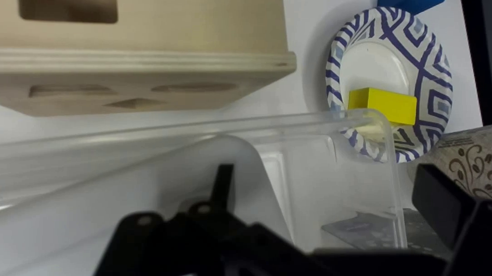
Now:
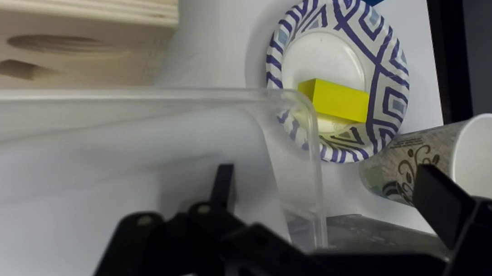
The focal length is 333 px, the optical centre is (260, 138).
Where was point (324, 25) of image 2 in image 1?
[370, 36]
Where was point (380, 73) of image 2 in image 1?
[424, 77]
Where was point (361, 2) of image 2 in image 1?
[406, 13]
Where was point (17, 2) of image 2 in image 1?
[185, 65]
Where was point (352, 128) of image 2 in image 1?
[399, 130]
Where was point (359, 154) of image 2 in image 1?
[411, 154]
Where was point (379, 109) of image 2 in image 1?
[424, 111]
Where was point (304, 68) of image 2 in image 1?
[353, 77]
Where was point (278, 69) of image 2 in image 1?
[337, 82]
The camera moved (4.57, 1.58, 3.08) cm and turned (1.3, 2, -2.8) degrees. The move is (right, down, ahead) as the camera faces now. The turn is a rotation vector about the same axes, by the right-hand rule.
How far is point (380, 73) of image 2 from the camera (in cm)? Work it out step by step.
Same point in image 1: (424, 77)
Lens distortion: small
With the camera's turn undone = (424, 77) rotated by (-1.3, -2, 2.8) degrees = (412, 93)
Parallax in x = 412 - 380 = 32 px
Pixels from centre = 412 - 260 = 152 px
Depth = (focal length * move right - pixels from centre * move ahead) / parallax = (333 * 4.57 - 152 * 3.08) / 32 = (1521.81 - 468.16) / 32 = 1053.65 / 32 = 32.9 cm
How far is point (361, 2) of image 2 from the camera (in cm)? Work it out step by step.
Same point in image 1: (406, 13)
Lens distortion: small
With the camera's turn undone = (406, 13) rotated by (-1.3, -2, 2.8) degrees = (397, 30)
Parallax in x = 397 - 361 = 36 px
Pixels from centre = 397 - 260 = 137 px
Depth = (focal length * move right - pixels from centre * move ahead) / parallax = (333 * 4.57 - 137 * 3.08) / 36 = (1521.81 - 421.96) / 36 = 1099.85 / 36 = 30.6 cm
